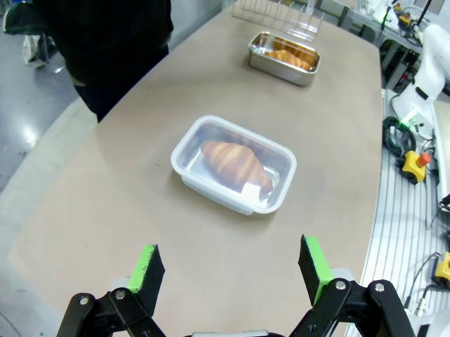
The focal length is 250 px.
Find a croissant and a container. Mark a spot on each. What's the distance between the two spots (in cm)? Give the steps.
Croissant: pixel (235, 164), depth ≈ 47.4 cm
Container: pixel (247, 186), depth ≈ 46.0 cm
Offset in the image plane ≈ 4.7 cm
Depth offset = 47.4 - 46.0 = 1.4 cm
Distance = √(offset in the image plane² + depth offset²) = √(4.7² + 1.4²) = 4.9 cm
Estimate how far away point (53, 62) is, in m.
1.863
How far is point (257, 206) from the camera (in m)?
0.408
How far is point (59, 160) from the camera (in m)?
1.412
